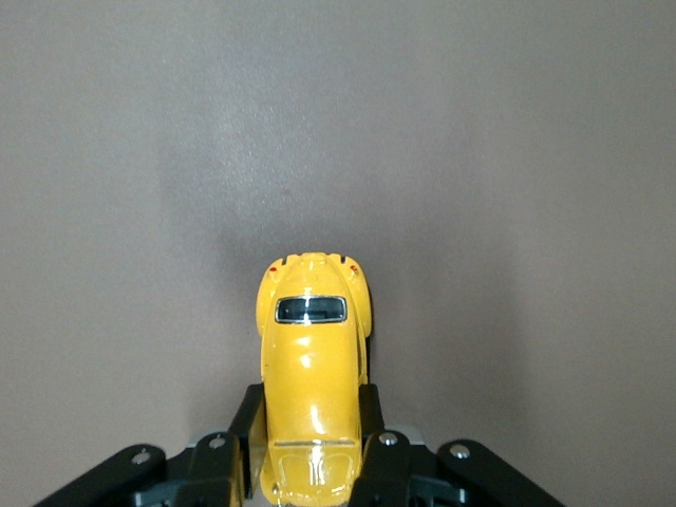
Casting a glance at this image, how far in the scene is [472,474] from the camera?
0.325 feet

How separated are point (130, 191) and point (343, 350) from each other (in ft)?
0.391

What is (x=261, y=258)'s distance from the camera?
0.184 m

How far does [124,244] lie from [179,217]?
0.027 m

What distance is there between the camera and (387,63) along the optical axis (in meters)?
0.185

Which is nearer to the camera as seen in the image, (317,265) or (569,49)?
(317,265)

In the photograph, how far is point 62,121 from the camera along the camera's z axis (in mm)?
180

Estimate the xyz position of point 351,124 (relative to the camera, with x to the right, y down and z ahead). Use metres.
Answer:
(0.005, -0.059, 0.185)

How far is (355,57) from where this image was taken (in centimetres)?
18.4

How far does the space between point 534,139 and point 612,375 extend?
117 millimetres

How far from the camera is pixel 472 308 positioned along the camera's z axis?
7.41 inches

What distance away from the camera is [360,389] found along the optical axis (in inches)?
5.98

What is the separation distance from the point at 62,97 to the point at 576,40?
0.771ft

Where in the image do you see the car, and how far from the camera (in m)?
(313, 370), 0.144 m

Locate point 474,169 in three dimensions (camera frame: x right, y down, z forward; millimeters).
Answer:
(62, -39, 187)

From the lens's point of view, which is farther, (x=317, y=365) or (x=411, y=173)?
(x=411, y=173)

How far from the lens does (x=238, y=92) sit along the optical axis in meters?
0.183
